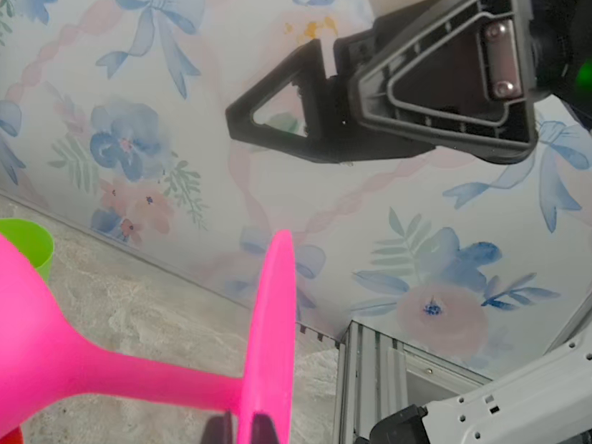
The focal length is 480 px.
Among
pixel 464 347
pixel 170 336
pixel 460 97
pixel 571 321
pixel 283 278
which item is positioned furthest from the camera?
pixel 464 347

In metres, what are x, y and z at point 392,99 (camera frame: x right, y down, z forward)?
(0.034, -0.042, 0.177)

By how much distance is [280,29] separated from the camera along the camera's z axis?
645 mm

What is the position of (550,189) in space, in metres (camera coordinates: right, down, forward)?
(0.339, -0.046, 0.702)

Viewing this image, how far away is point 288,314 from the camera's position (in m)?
0.130

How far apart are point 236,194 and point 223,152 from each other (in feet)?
0.229

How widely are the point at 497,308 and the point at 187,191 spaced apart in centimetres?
51.3

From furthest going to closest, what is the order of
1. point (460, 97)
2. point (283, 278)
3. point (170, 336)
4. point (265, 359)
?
point (170, 336) → point (460, 97) → point (283, 278) → point (265, 359)

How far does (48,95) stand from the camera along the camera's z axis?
0.748 metres

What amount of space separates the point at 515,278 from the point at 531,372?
1.027 ft

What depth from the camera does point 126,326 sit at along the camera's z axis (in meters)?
0.660

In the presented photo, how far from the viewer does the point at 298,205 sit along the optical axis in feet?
2.513

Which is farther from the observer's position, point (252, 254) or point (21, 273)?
point (252, 254)

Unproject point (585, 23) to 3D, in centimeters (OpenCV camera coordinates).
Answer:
(16.4, -10.8, 28.9)

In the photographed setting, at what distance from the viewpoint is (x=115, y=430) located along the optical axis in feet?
1.799

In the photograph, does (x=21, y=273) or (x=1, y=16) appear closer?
(x=21, y=273)

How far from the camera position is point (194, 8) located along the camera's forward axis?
0.650 metres

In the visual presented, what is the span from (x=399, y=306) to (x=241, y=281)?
26.5cm

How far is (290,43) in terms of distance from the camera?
0.650 metres

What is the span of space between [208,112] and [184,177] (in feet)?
0.383

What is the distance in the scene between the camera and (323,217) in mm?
770

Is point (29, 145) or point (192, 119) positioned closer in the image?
point (192, 119)

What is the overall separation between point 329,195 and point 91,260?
1.251 ft
